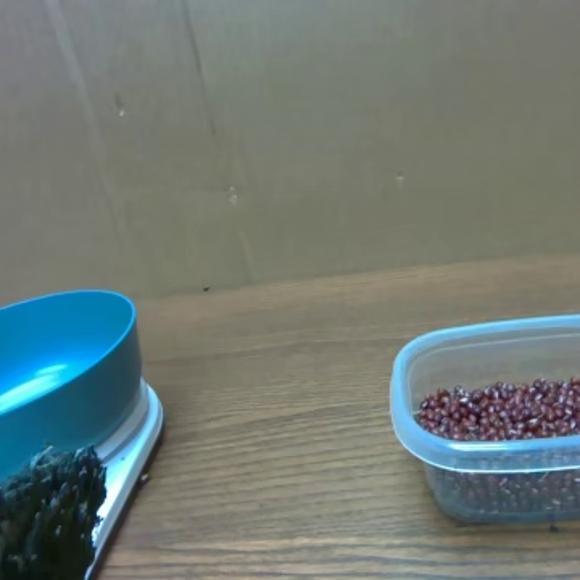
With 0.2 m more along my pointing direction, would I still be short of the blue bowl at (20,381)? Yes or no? yes
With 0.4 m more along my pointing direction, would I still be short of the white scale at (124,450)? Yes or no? no
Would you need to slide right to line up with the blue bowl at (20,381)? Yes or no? no
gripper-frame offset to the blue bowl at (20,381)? left by 0.271 m, down by 0.166 m, forward by 0.267 m
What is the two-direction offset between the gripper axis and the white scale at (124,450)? left by 0.165 m, down by 0.181 m
